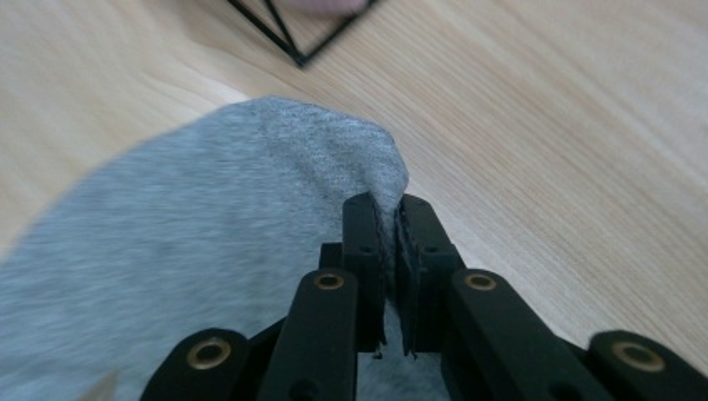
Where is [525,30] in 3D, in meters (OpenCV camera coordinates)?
(0.073, -0.072, 0.153)

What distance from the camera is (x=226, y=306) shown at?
11.4 cm

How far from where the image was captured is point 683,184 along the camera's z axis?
0.443ft

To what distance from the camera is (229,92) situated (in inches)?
6.12

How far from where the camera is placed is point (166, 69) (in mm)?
160

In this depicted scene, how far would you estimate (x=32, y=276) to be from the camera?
0.126 meters

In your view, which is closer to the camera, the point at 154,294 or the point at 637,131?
the point at 154,294

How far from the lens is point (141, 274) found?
122mm

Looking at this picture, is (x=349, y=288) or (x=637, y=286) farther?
(x=637, y=286)

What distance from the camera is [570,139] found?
0.464 ft

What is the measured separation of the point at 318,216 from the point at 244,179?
0.102 feet

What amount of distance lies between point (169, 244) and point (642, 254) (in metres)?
0.168

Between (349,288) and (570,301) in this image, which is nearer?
(349,288)

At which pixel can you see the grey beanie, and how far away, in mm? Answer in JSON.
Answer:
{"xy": [207, 243], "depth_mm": 123}

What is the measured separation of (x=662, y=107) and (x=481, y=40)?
0.246 feet

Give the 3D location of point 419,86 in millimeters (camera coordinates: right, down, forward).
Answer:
(28, -48, 150)

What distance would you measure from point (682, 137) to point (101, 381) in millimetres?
222

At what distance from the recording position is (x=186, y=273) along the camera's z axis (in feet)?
0.394
